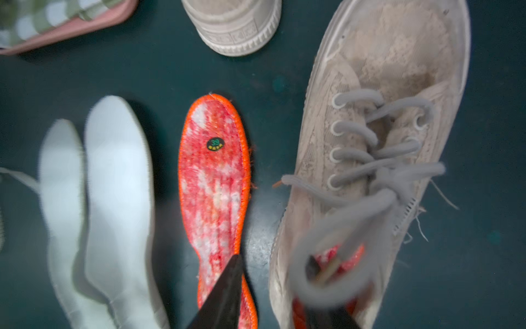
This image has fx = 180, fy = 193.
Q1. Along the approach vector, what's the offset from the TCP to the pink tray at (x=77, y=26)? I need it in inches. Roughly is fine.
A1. 6 in.

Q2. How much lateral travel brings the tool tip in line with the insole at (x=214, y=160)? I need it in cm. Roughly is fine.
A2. Left by 5 cm.

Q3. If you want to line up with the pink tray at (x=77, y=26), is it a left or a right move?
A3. Left.

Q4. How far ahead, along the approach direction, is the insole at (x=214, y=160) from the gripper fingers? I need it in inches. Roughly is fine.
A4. 4 in.

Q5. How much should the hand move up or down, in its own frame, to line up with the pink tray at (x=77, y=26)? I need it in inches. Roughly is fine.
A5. Up by 5 in.

